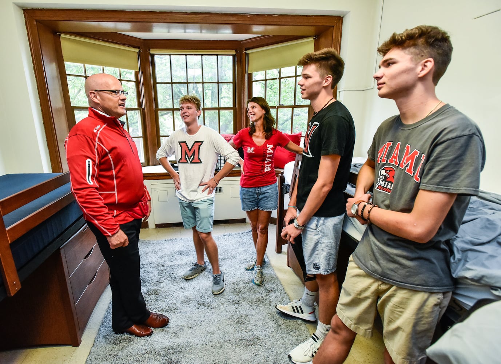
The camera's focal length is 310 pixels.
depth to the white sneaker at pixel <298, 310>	200.0 centimeters
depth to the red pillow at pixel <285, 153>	314.8 centimeters
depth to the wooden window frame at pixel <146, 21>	245.1 centimeters
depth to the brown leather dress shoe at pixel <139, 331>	187.8 centimeters
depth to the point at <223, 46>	343.7 centimeters
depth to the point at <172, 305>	212.8 centimeters
